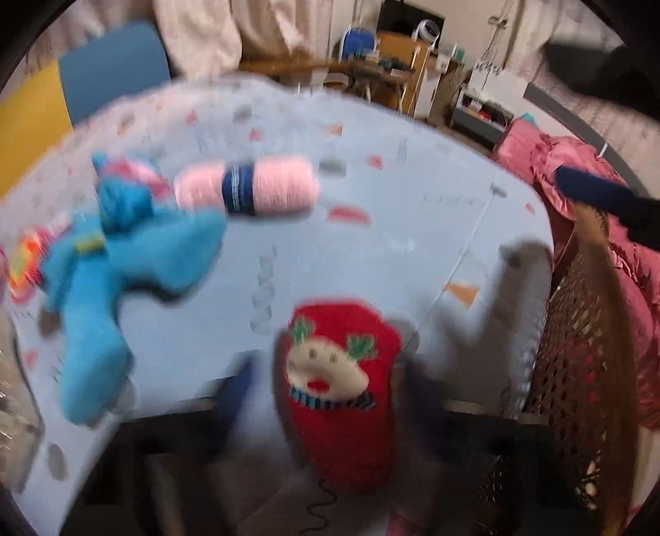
Less than 6 centimetres from the camera: is that where the red sock seen at x=342, y=396 is? no
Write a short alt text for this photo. A gripper reaches toward a red sock with an animal face on a pale blue patterned tabletop.
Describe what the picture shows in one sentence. A cluttered room is seen from a gripper's camera, with a red sock, a blue soft toy and a pink roll with a dark blue band lying on a pale blue patterned table.
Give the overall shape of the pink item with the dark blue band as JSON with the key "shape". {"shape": "cylindrical"}
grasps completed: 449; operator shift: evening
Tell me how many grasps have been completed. 449 grasps have been completed.
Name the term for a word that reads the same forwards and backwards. A word that reads the same forwards and backwards is called a palindrome.
dist point x=265, y=356 to the red sock seen at x=342, y=396? (Unit: centimeters) No need to be exact. 6
